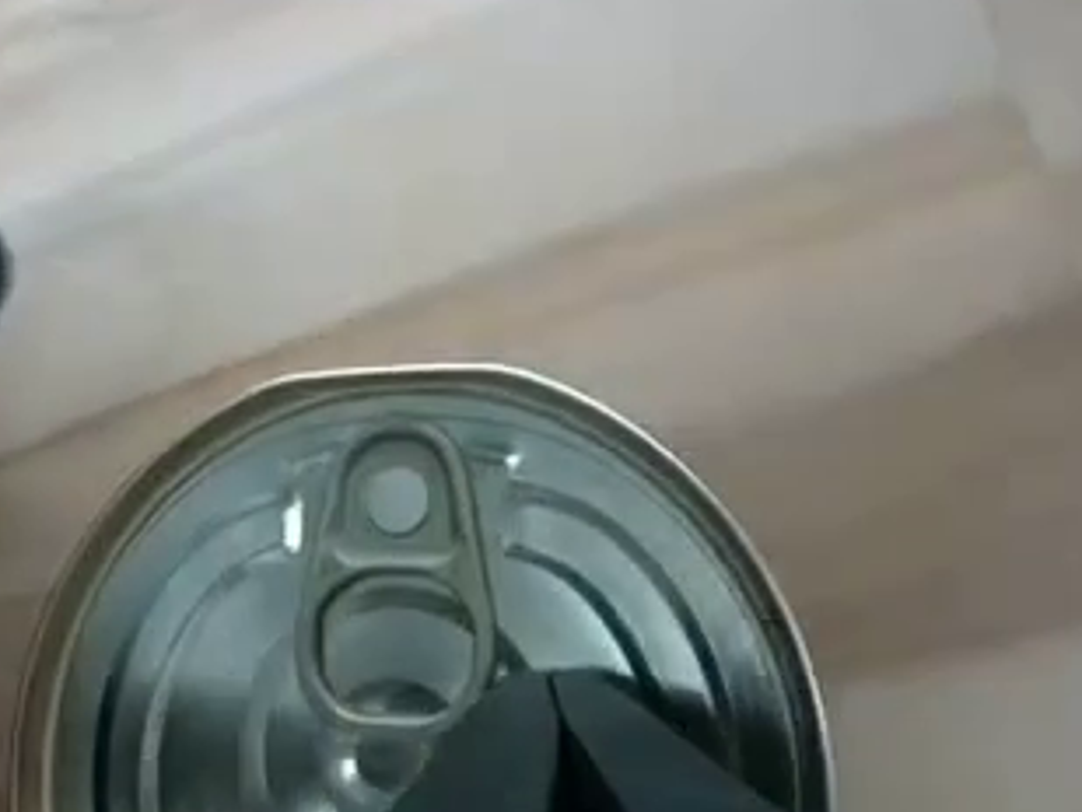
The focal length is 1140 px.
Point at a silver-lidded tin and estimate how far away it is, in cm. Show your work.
Pixel: (414, 533)
Endpoints: (22, 713), (756, 564)
Span in the image = √((756 − 22)² + (713 − 564)²) = 749 px
True span ≈ 8.4 cm
Depth = focal length × true span ÷ span in the image = 1140 × 8.4 ÷ 749 = 12.8 cm
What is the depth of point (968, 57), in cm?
14.4
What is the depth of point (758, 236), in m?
0.15
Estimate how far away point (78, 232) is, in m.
0.19
